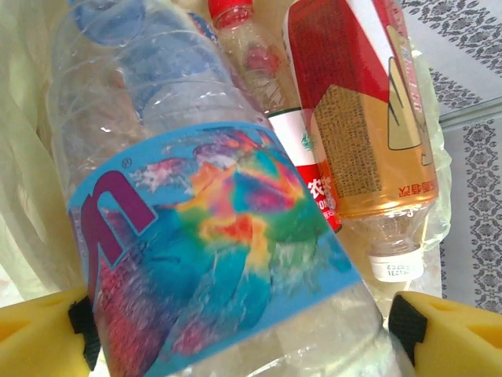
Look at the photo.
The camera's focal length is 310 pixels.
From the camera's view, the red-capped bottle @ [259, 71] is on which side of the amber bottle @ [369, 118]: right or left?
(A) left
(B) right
A
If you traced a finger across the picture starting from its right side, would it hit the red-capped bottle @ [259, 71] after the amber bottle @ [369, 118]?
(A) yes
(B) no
A
